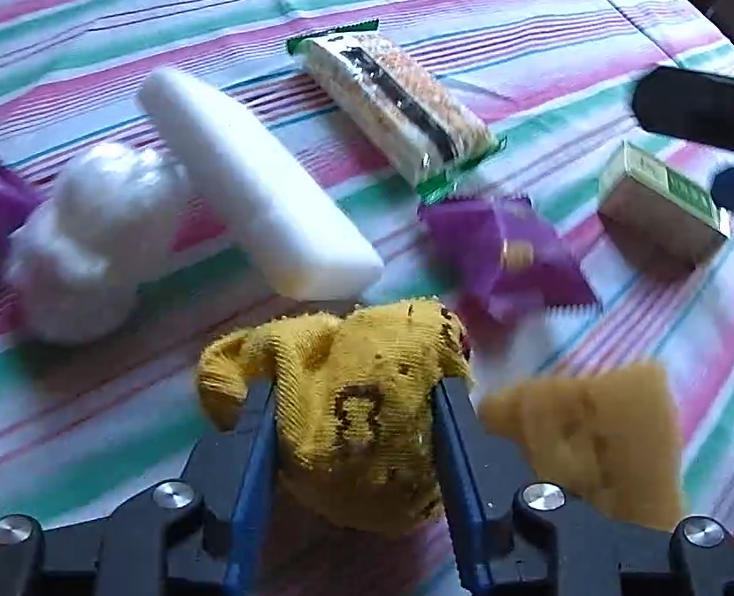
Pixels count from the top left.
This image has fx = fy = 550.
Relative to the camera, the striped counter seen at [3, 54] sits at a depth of 0.205 meters.
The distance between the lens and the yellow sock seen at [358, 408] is 0.115 meters.
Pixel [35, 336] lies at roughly 0.155 meters from the camera.
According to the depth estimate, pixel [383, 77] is 0.236 meters from the camera.
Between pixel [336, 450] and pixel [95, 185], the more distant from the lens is pixel [95, 185].
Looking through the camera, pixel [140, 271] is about 0.159 meters away.
